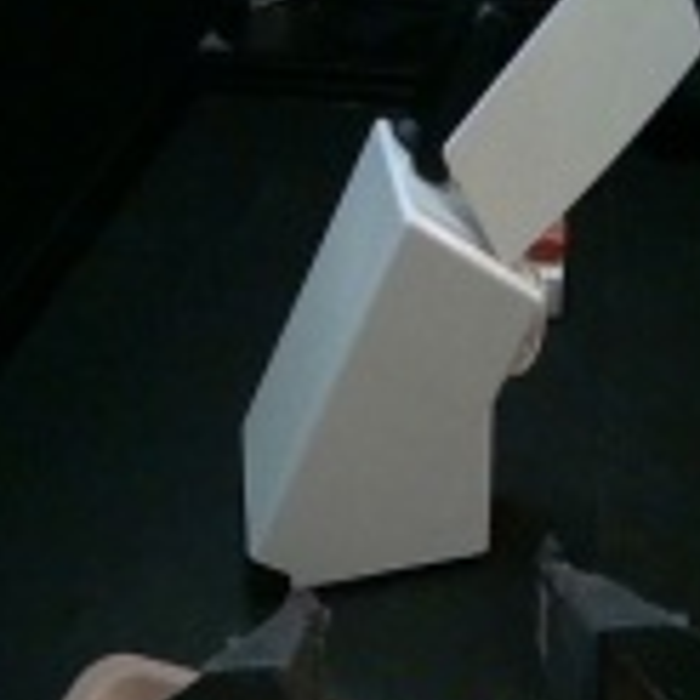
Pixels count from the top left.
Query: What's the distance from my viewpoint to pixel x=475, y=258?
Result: 37.9 centimeters
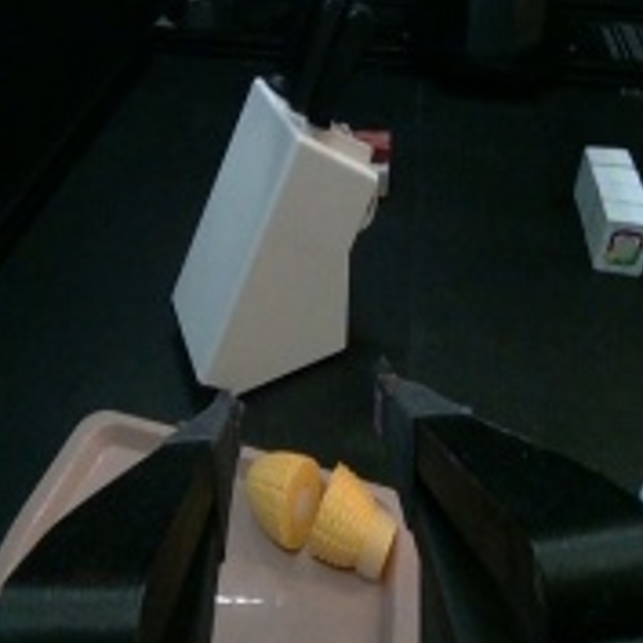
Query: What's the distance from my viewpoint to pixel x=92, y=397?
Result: 42.7 centimeters
